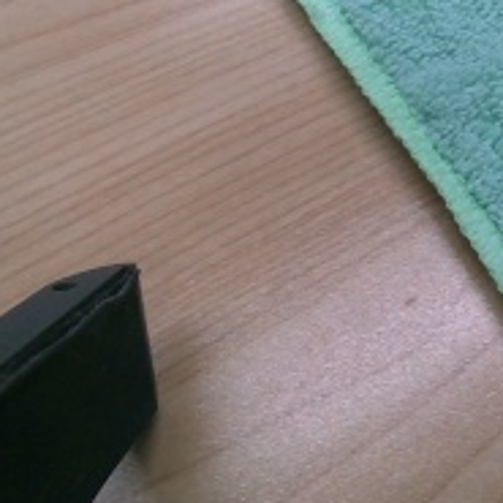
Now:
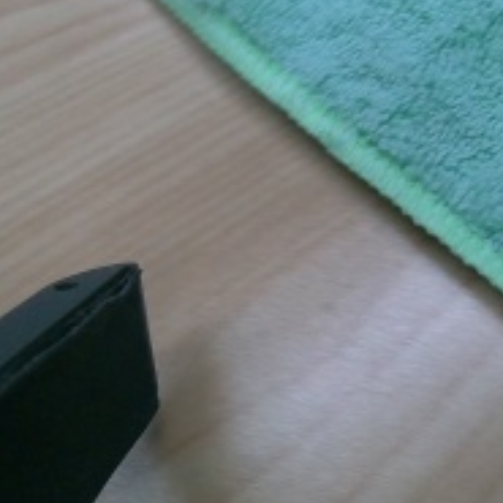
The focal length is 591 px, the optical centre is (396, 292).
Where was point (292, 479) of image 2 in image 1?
[369, 474]
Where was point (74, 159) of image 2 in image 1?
[156, 129]
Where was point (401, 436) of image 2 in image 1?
[483, 439]
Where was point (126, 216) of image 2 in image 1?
[207, 191]
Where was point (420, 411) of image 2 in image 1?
out of view
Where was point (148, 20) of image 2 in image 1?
out of view
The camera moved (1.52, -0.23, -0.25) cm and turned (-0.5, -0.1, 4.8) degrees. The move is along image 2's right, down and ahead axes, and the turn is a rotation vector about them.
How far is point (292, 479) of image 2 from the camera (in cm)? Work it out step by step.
In image 1: (369, 474)
Lens distortion: small
Without the rotation = (369, 474) rotated by (0.5, 0.1, -4.8) degrees = (385, 470)
Disparity in x = 385 - 292 = 93 px
Pixels from centre = 385 - 396 = -11 px
Depth = (focal length · move right - pixels from centre · move ahead) / disparity = (591 · 1.52 - (-11) · (-0.25)) / 93 = (898.32 - 2.75) / 93 = 895.57 / 93 = 9.6 cm
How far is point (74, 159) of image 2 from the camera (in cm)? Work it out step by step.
In image 1: (156, 129)
Lens distortion: small
Without the rotation = (156, 129) rotated by (0.5, 0.1, -4.8) degrees = (144, 144)
Disparity in x = 144 - 74 = 70 px
Pixels from centre = 144 - 396 = -252 px
Depth = (focal length · move right - pixels from centre · move ahead) / disparity = (591 · 1.52 - (-252) · (-0.25)) / 70 = (898.32 - 63) / 70 = 835.32 / 70 = 11.9 cm
